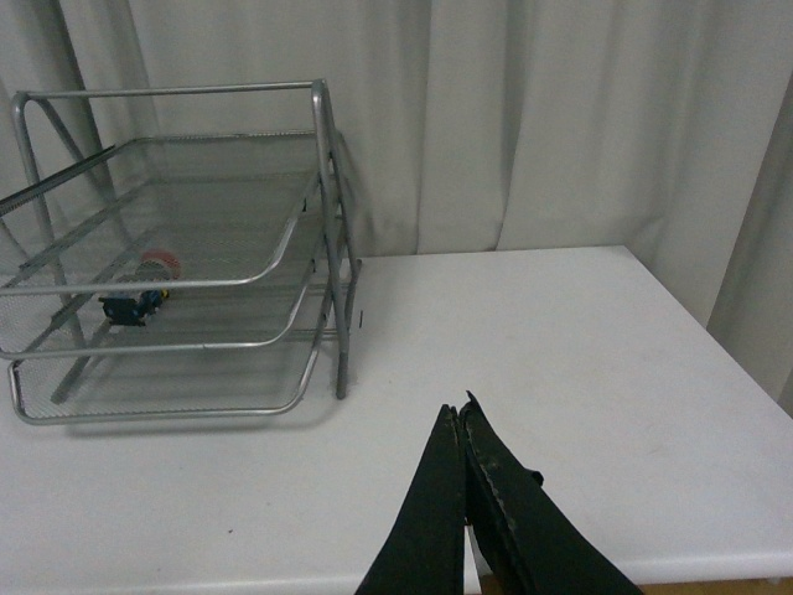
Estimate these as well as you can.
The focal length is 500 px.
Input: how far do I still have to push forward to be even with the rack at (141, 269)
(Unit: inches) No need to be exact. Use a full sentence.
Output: For the fingertips to be even with the rack at (141, 269), the arm must advance 11 in.
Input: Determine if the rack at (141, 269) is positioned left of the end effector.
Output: yes
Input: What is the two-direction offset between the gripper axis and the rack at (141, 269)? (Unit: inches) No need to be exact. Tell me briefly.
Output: It's 8 in to the left and 4 in down.
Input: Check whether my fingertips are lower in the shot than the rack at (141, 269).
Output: Yes.
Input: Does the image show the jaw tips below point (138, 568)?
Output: No.
